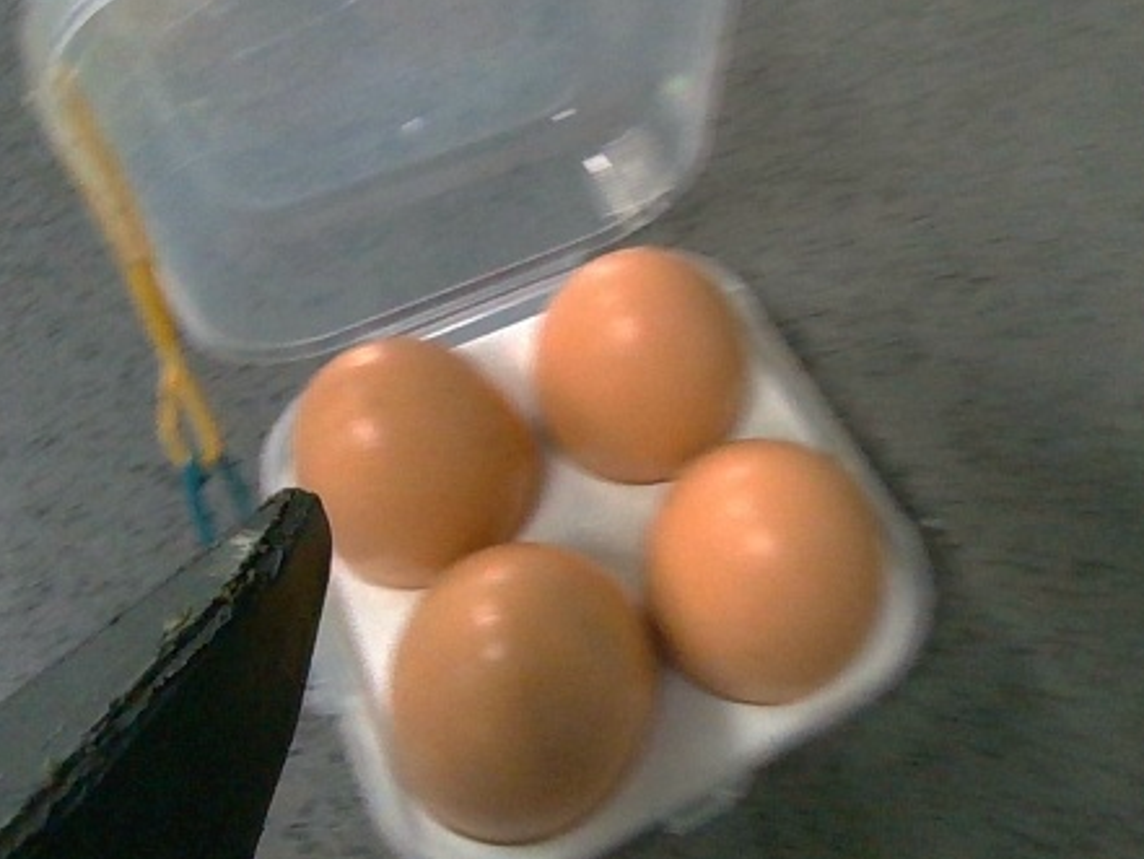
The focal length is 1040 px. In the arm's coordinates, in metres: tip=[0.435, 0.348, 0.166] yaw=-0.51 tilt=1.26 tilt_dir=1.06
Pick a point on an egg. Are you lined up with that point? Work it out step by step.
Egg: at (525, 657)
Where the gripper would land if it went straight down: (681, 788)
Error right in the image ≈ -0.024 m
Error up in the image ≈ 0.010 m
Image right, in the arm's axes = (cos(yaw), sin(yaw)) = (cos(-0.51), sin(-0.51)) = (0.873, -0.488)
Image up, in the arm's axes = (-sin(yaw), cos(yaw)) = (0.488, 0.873)
Move = error right · image right + error up · image up = -0.024 · (0.873, -0.488) + 0.010 · (0.488, 0.873) = (-0.016, 0.020) m
New position = tip + move = (0.435, 0.348) + (-0.016, 0.020) = (0.419, 0.368) m
Distance to move = √((-0.016)² + 0.020²) = 0.026 m
Lined up (within 0.02 m)? 0.026 ≥ 0.02, so no
